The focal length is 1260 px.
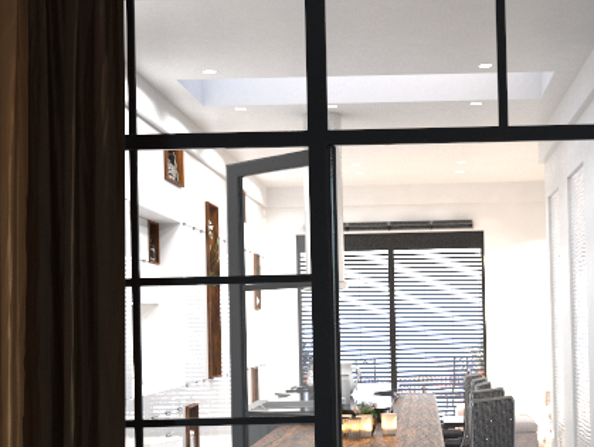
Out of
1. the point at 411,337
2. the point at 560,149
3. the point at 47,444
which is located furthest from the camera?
the point at 411,337

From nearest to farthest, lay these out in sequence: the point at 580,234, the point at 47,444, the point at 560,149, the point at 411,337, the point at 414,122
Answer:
the point at 47,444
the point at 414,122
the point at 580,234
the point at 560,149
the point at 411,337

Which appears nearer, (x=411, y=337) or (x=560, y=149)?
(x=560, y=149)

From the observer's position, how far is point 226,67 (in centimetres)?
470

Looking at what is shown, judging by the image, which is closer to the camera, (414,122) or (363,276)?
(414,122)

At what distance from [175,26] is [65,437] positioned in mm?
1541

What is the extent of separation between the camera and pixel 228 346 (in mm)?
4613

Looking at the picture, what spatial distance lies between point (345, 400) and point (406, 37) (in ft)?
14.3

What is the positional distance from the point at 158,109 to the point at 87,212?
1.77 feet

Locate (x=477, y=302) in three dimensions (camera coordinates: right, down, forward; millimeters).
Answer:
(2469, 1087, 17117)

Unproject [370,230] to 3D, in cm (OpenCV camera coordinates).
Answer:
(101, 10, 1716)

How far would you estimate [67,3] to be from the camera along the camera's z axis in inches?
174

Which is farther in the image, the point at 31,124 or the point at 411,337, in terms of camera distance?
the point at 411,337

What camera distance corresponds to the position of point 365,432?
7.17m

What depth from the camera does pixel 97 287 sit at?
4.30m

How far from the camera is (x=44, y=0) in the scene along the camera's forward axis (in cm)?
445

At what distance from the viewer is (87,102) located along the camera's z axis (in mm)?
4418

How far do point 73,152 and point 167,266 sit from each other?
22.3 inches

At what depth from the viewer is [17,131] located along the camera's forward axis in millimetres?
4464

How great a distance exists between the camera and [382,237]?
56.7ft

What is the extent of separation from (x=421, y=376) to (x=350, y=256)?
1926mm

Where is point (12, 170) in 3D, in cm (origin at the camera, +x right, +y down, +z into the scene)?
(-96, -17, 441)

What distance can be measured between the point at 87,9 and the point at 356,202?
12.8 m
